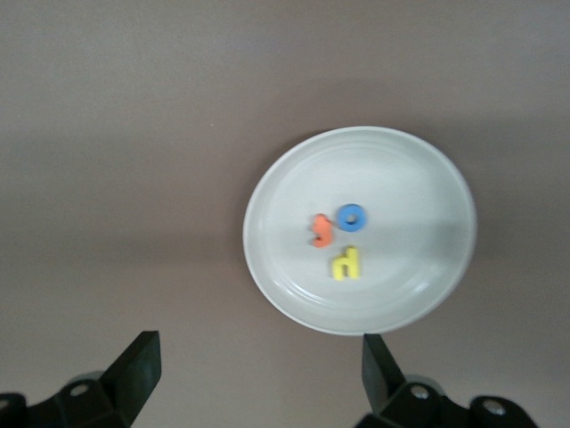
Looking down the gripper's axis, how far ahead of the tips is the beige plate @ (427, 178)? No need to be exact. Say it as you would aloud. Five inches.
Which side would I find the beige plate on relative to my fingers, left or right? Right.
